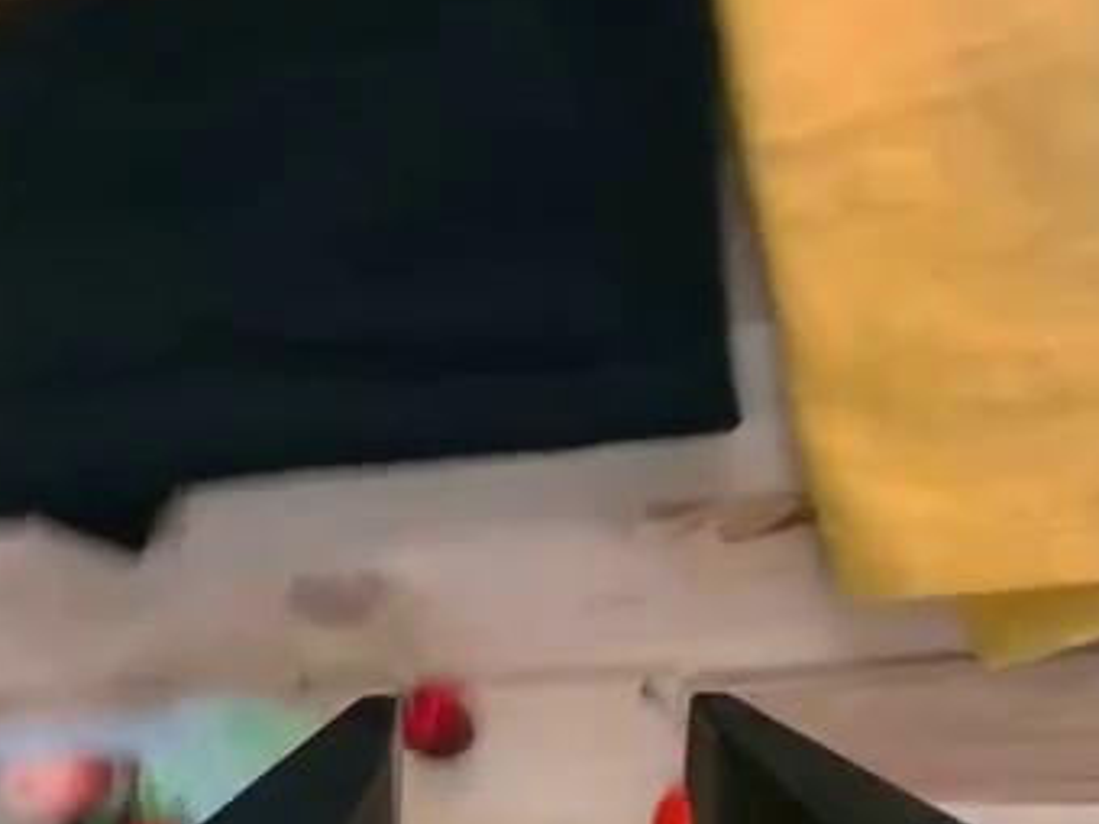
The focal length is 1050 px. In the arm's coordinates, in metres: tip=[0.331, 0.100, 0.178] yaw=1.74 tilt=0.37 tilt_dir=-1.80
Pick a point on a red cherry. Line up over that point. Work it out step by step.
Red cherry: at (434, 712)
Going straight down, the gripper lands at: (738, 485)
Error right in the image ~ -0.081 m
Error up in the image ~ -0.067 m
Image right, in the arm's axes = (cos(yaw), sin(yaw)) = (cos(1.74), sin(1.74)) = (-0.168, 0.986)
Image up, in the arm's axes = (-sin(yaw), cos(yaw)) = (-0.986, -0.168)
Move = error right * image right + error up * image up = -0.081 * (-0.168, 0.986) + (-0.067) * (-0.986, -0.168) = (0.080, -0.069) m
New position = tip + move = (0.331, 0.100) + (0.080, -0.069) = (0.411, 0.031) m
Length of the move = sqrt(0.080**2 + (-0.069)**2) = 0.106 m
Already lined up (within 0.02 m)? 0.106 >= 0.02, so no
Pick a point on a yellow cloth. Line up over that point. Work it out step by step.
Yellow cloth: at (1055, 150)
Going straight down, the gripper lands at: (738, 485)
Error right in the image ~ 0.065 m
Error up in the image ~ 0.080 m
Image right, in the arm's axes = (cos(yaw), sin(yaw)) = (cos(1.74), sin(1.74)) = (-0.168, 0.986)
Image up, in the arm's axes = (-sin(yaw), cos(yaw)) = (-0.986, -0.168)
Move = error right * image right + error up * image up = 0.065 * (-0.168, 0.986) + 0.080 * (-0.986, -0.168) = (-0.090, 0.051) m
New position = tip + move = (0.331, 0.100) + (-0.090, 0.051) = (0.241, 0.151) m
Length of the move = sqrt((-0.090)**2 + 0.051**2) = 0.103 m
Already lined up (within 0.02 m)? 0.103 >= 0.02, so no
